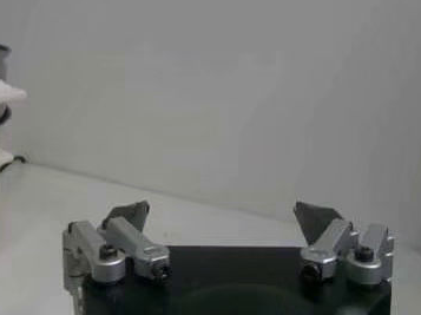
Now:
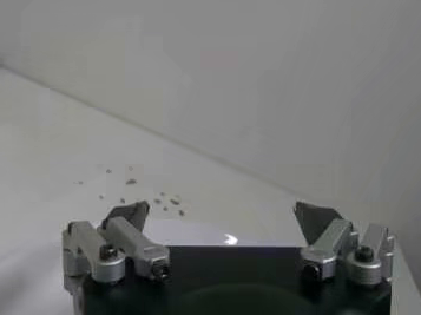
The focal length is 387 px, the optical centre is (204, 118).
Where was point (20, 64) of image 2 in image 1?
[45, 157]
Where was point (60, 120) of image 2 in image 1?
[92, 204]
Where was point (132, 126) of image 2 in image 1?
[157, 196]
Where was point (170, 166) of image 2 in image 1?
[199, 228]
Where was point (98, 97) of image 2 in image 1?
[120, 174]
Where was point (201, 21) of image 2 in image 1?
[201, 91]
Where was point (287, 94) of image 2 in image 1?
[291, 141]
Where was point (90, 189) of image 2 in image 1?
hidden
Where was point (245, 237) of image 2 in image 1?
hidden
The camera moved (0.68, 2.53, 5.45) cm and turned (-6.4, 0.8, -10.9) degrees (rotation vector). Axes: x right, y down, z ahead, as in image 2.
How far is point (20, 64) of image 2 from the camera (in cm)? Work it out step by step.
In image 1: (45, 157)
Lens distortion: small
With the camera's turn undone = (45, 157) rotated by (6.4, -0.8, 10.9) degrees = (38, 83)
Disparity in y = 83 - 64 = 19 px
Pixels from centre = 83 - 118 = -35 px
Depth = (focal length * move down - pixels from centre * move ahead) / disparity = (387 * 2.53 - (-35) * 5.45) / 19 = (979.11 - (-190.75)) / 19 = 1169.86 / 19 = 61.6 cm
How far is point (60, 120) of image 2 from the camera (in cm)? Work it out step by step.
In image 1: (92, 204)
Lens distortion: small
With the camera's turn undone = (92, 204) rotated by (6.4, -0.8, 10.9) degrees = (78, 137)
Disparity in x = 78 - 60 = 18 px
Pixels from centre = 78 - 204 = -126 px
Depth = (focal length * move right - pixels from centre * move ahead) / disparity = (387 * 0.68 - (-126) * 5.45) / 18 = (263.16 - (-686.7)) / 18 = 949.86 / 18 = 52.8 cm
